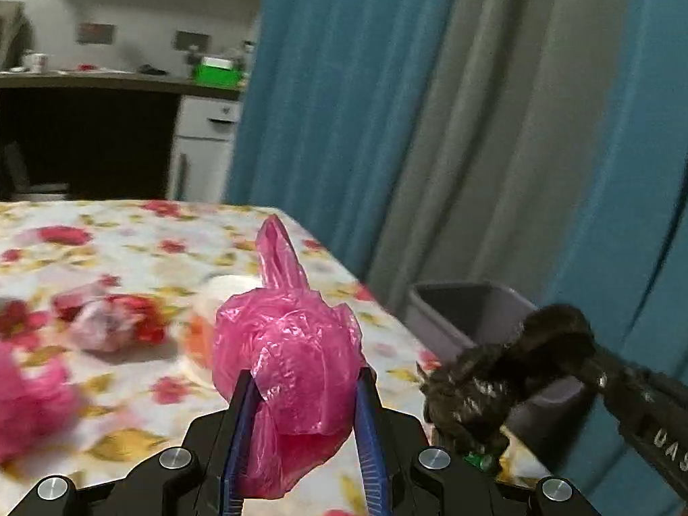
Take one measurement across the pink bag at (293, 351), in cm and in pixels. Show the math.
Physical size ~ 4.8 cm
Endpoints: (212, 372), (360, 335)
Apparent size = sqrt((360 - 212)**2 + (372 - 335)**2) = 153 px
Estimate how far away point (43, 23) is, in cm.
125.4
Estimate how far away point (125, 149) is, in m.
1.41
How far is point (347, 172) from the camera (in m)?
0.83
